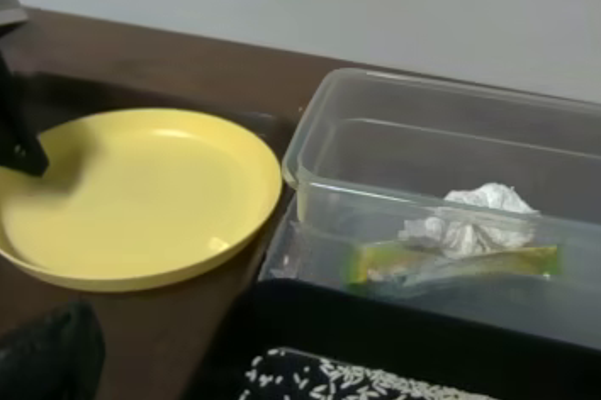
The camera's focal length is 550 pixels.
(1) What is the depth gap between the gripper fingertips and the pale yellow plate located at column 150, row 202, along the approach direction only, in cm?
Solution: Something like 24.4 cm.
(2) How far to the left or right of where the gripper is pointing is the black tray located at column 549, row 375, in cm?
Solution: Roughly 8.4 cm to the right for the black tray located at column 549, row 375.
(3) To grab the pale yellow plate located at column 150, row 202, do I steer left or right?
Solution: From what I can see, left.
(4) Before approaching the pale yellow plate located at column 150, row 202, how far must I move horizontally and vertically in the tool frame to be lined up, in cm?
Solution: To line the gripper up with the pale yellow plate located at column 150, row 202 in its own frame, it should move 14.2 cm to the left and 11.6 cm down.
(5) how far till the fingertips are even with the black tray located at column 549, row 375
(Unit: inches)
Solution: 4.4 in or so.
